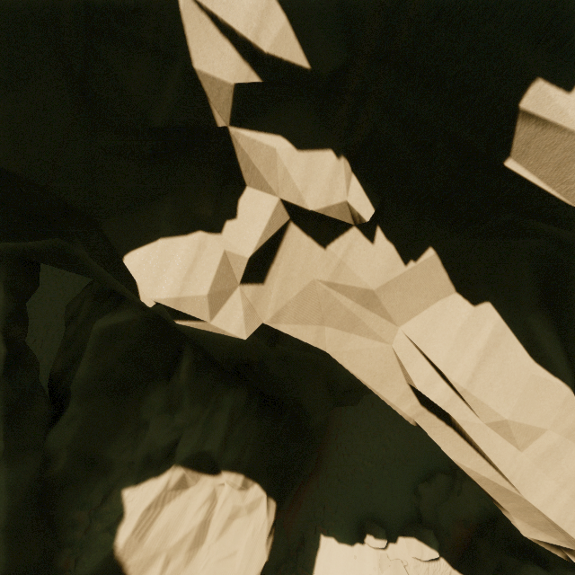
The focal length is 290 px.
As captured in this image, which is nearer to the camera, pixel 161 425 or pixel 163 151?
pixel 163 151

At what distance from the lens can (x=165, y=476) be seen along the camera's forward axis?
935 cm

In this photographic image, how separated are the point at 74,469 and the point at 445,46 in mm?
12638

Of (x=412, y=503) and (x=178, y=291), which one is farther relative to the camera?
(x=412, y=503)

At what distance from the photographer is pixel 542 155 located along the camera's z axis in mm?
2834

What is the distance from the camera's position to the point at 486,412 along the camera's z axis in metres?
4.59

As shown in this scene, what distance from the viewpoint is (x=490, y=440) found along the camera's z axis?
4738mm

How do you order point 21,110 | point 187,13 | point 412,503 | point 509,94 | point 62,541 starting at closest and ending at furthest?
1. point 509,94
2. point 187,13
3. point 21,110
4. point 62,541
5. point 412,503

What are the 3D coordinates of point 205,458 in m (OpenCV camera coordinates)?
(-2.83, 5.88, 9.88)

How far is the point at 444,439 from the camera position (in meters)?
5.15

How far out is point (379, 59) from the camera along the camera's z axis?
3367 millimetres

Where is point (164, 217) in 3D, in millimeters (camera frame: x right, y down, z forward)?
(-1743, -990, 4086)

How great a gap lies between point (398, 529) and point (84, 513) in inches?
634

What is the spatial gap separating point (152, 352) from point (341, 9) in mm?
9804

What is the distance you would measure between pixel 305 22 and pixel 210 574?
14.9m

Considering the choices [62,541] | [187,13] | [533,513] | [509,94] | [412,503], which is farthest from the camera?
[412,503]

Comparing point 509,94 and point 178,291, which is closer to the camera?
point 509,94

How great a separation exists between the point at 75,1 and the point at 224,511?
44.3 ft

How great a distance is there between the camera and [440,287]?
4379mm

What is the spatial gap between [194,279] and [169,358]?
272 inches

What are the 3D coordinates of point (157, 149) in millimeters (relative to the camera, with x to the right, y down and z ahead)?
(-1765, -1875, 3908)

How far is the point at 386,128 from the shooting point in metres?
3.54

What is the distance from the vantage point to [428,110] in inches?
129
